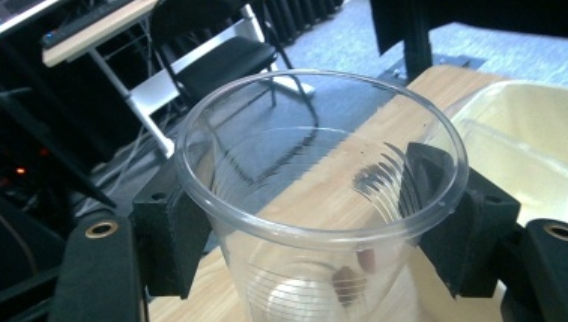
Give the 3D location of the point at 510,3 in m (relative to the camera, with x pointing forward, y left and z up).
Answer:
(1.152, -0.806, 0.560)

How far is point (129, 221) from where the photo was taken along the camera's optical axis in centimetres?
7.0

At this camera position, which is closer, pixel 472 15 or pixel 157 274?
pixel 157 274

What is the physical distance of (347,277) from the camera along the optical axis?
71 mm

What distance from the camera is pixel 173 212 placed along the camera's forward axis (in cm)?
7.3

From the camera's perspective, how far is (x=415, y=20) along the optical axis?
51.34 inches

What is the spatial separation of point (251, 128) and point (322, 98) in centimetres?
2.8

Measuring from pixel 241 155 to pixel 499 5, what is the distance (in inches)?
57.03

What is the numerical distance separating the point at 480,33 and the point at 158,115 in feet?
5.65

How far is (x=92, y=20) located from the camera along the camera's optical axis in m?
1.19

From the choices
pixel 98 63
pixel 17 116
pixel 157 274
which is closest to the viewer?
pixel 157 274

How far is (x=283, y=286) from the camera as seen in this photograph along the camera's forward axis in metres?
0.08

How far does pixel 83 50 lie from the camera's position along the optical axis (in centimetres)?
106.6

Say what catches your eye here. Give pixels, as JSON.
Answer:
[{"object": "clear plastic cup", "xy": [320, 200]}]

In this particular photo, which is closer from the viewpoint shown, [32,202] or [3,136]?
[32,202]

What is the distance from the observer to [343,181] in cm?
14.2

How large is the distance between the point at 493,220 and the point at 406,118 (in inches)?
1.57

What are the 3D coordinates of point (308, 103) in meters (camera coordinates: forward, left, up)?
(0.122, -0.009, 0.022)
